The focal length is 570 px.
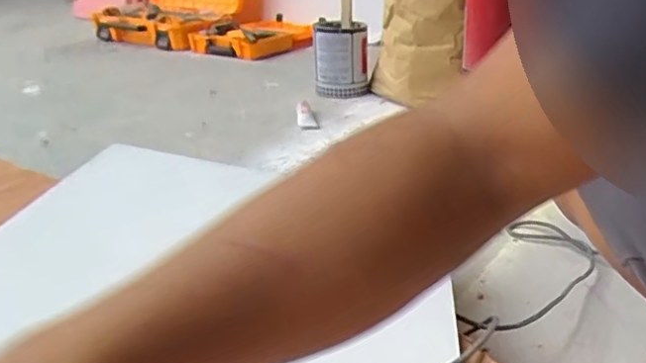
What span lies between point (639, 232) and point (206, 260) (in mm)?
332

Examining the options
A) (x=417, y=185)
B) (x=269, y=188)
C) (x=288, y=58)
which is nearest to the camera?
(x=417, y=185)

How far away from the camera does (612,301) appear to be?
0.760 metres

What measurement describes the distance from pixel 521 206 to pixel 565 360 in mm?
478

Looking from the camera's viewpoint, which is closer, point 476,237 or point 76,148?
point 476,237

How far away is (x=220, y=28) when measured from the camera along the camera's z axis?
254.9cm

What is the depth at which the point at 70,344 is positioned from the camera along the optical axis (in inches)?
8.40

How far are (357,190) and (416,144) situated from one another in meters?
0.035

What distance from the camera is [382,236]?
233 millimetres

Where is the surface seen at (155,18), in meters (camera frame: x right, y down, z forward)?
(-0.722, -0.716, 2.696)

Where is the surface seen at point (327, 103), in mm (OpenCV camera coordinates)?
(19, -229, 1717)

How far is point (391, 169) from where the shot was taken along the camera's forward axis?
24.0cm

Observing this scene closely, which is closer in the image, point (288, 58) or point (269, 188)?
point (269, 188)

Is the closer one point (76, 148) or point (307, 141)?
point (307, 141)

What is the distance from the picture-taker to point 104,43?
108.88 inches

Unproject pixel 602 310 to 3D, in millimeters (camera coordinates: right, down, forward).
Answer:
(391, 180, 750)

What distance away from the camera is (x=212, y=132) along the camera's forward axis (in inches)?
60.97

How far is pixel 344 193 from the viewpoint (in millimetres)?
237

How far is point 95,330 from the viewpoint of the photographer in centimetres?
21.5

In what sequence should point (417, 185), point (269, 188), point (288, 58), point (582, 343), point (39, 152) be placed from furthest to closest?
point (288, 58) → point (39, 152) → point (582, 343) → point (269, 188) → point (417, 185)

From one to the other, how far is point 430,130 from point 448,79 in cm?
129.5

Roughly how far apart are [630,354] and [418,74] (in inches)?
39.94

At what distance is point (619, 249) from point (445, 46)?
1116mm
